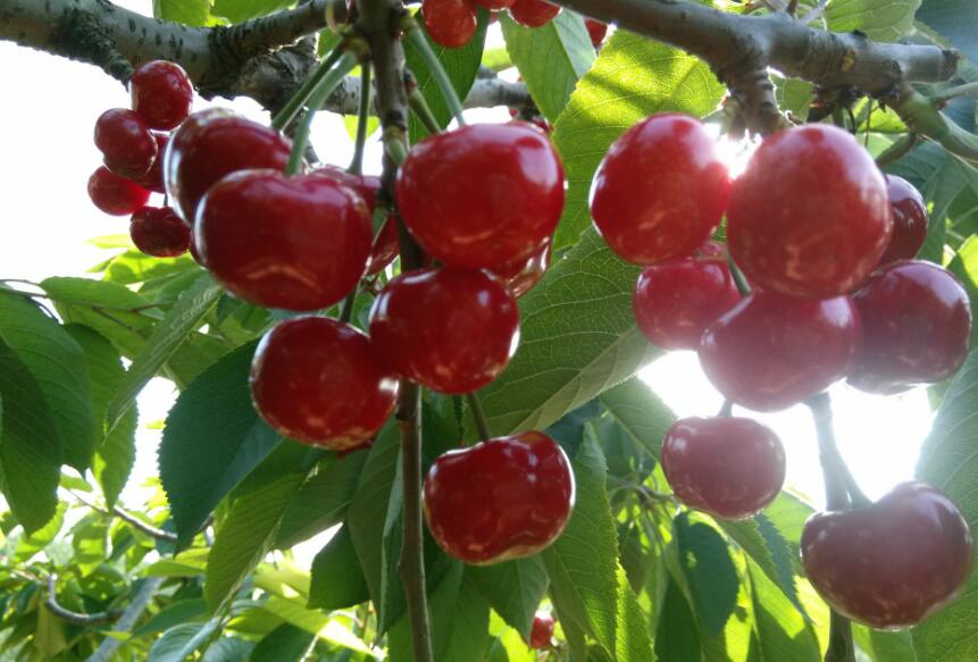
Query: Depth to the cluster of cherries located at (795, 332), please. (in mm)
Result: about 205 mm
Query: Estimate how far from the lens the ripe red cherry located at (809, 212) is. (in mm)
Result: about 186 mm
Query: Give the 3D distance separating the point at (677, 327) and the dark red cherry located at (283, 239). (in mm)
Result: about 76 mm
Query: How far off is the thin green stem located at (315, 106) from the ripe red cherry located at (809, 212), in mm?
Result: about 71 mm
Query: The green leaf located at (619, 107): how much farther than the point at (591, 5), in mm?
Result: about 97 mm
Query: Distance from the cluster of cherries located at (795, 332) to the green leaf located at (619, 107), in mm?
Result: about 104 mm
